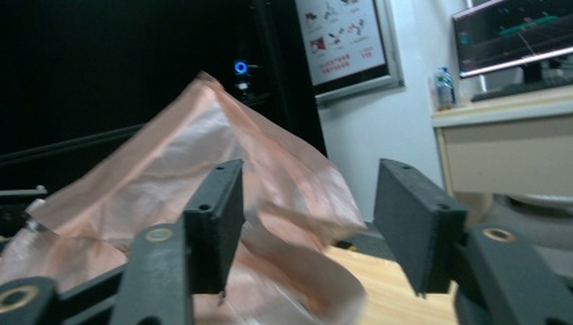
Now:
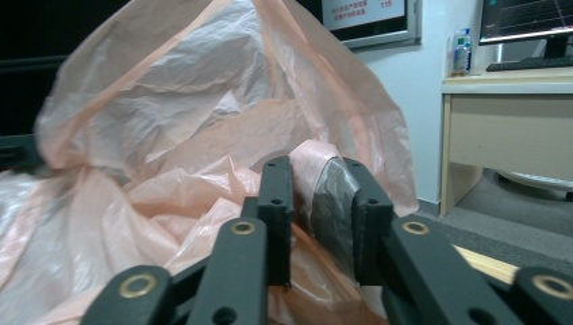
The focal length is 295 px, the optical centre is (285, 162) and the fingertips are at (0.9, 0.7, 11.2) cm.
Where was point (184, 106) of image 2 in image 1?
[179, 185]
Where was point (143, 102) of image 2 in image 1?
[148, 185]
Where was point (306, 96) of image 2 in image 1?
[264, 170]
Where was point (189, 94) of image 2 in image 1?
[182, 176]
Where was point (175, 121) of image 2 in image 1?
[172, 196]
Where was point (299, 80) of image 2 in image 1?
[258, 159]
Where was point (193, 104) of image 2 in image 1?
[186, 183]
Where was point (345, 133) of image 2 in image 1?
[298, 194]
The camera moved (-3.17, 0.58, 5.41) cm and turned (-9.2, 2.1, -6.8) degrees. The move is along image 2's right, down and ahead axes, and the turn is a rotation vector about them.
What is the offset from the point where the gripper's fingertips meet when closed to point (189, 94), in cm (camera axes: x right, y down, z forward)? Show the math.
Match in image 1: (182, 176)
Lens distortion: small
Without the rotation = (182, 176) rotated by (9.2, -2.1, 6.8) degrees = (171, 115)
Parallax in y = 115 − 94 = 21 px
Pixels from centre = 115 − 162 = -47 px
Depth = (focal length × move down − pixels from centre × move ahead) ÷ parallax = (295 × 0.58 − (-47) × 5.41) ÷ 21 = (171.1 − (-254.27)) ÷ 21 = 425.37 ÷ 21 = 20.3 cm
Right of the camera = (x − centre x) × depth ÷ focal length = (189 − 285) × 20.3 ÷ 295 = -6.6 cm
Down from the camera = (y − centre y) × depth ÷ focal length = (94 − 162) × 20.3 ÷ 295 = -4.7 cm
Offset = (right, down, depth) − fingertips = (-6.6, -4.7, 20.3) − (0.9, 0.7, 11.2) = (-7.5, -5.4, 9.1) cm
Between the fingers? no
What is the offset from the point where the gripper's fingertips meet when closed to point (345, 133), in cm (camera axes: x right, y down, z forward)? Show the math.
Match in image 1: (298, 194)
Lens distortion: small
Without the rotation = (298, 194) rotated by (9.2, -2.1, 6.8) degrees = (286, 147)
Parallax in x = 286 − 345 = -59 px
Pixels from centre = 286 − 285 = 1 px
Depth = (focal length × move right − pixels from centre × move ahead) ÷ parallax = (295 × (-3.17) − 1 × 5.41) ÷ (-59) = (-935.15 − 5.41) ÷ (-59) = -940.56 ÷ (-59) = 15.9 cm
Right of the camera = (x − centre x) × depth ÷ focal length = (345 − 285) × 15.9 ÷ 295 = 3.2 cm
Down from the camera = (y − centre y) × depth ÷ focal length = (133 − 162) × 15.9 ÷ 295 = -1.6 cm
Offset = (right, down, depth) − fingertips = (3.2, -1.6, 15.9) − (0.9, 0.7, 11.2) = (2.3, -2.3, 4.7) cm
Between the fingers? no
